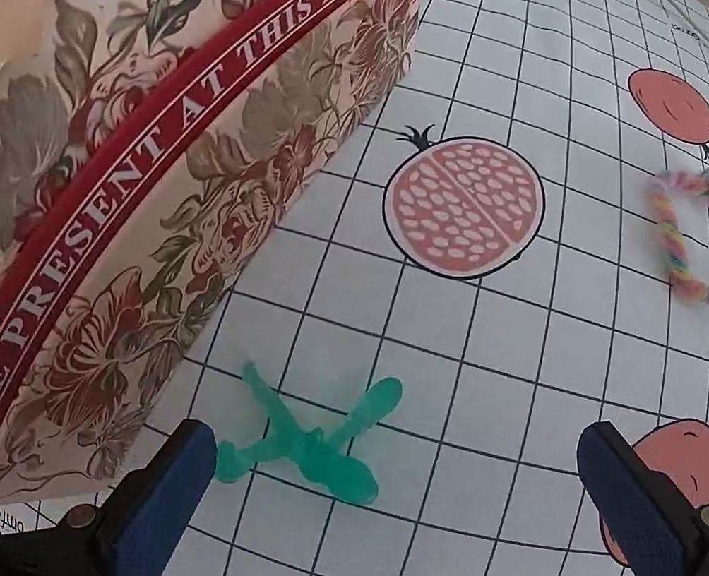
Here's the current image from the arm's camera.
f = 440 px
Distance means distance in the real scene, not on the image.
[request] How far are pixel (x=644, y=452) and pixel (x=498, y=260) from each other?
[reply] Approx. 9.6 cm.
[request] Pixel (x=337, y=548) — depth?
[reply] Approx. 12.5 cm.
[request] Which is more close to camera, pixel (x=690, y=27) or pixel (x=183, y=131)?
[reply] Pixel (x=183, y=131).
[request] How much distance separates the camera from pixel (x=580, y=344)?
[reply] Approx. 14.5 cm.
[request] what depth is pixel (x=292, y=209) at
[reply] Approx. 16.5 cm.
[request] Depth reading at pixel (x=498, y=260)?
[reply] Approx. 15.6 cm.
